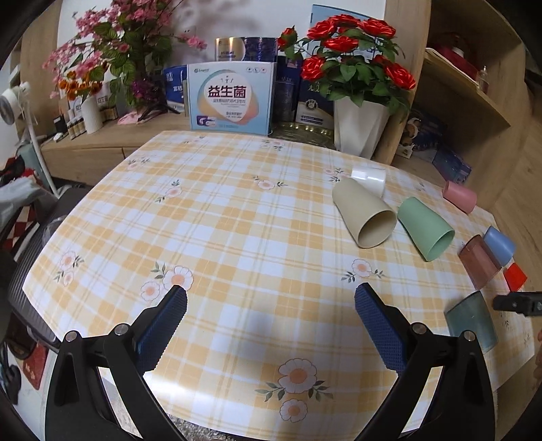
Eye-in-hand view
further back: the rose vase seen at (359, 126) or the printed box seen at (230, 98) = The printed box
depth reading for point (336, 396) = 15.1 centimetres
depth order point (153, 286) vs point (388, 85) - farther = Point (388, 85)
